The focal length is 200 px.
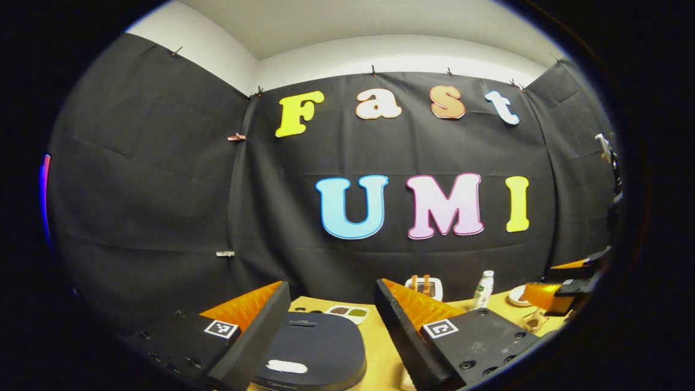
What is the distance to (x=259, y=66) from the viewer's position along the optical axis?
127.7cm

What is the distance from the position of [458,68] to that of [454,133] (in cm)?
66.3

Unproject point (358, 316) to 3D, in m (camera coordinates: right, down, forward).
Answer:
(0.053, 0.533, 0.619)

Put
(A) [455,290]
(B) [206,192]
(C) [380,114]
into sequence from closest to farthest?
(A) [455,290]
(B) [206,192]
(C) [380,114]

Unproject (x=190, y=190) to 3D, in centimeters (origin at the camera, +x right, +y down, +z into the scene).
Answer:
(-73.2, -2.7, 69.0)

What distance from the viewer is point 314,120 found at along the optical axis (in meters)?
0.985

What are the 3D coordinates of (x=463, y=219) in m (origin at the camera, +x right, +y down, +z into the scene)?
(0.496, 0.114, 0.711)

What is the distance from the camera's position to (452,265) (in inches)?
26.90

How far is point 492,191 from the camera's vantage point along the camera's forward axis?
679mm

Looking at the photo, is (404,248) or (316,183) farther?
(316,183)

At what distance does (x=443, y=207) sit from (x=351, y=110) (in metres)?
0.732

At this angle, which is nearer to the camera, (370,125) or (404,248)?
(404,248)

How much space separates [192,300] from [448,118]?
1607mm

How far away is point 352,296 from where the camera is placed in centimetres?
77.2

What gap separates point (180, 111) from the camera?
0.596 meters

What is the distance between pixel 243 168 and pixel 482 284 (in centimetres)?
128.5

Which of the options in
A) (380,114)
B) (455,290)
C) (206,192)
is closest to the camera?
(455,290)

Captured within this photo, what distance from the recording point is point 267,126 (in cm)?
103.9

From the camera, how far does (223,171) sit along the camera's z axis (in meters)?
0.902

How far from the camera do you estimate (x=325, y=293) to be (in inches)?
31.28

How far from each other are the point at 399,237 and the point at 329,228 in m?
0.310

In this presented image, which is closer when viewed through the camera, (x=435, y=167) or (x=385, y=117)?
(x=435, y=167)

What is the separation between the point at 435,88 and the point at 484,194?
0.704 metres
